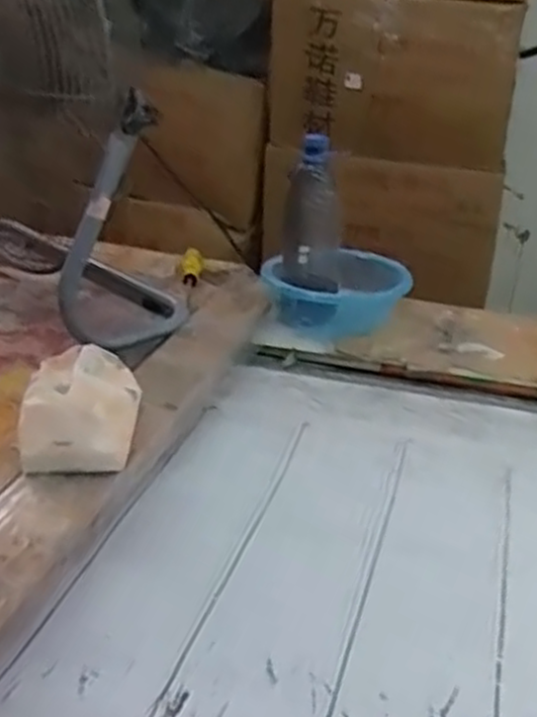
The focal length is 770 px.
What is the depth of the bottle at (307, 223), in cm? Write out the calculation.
Opposite edges: (314, 133), (309, 290)
Actual size ≈ 22.3 cm
Size in pixels = √((314 - 309)² + (290 - 133)²) = 157 px
Distance = focal length · actual size / size in pixels = 770 · 22.3 / 157 = 109.4 cm
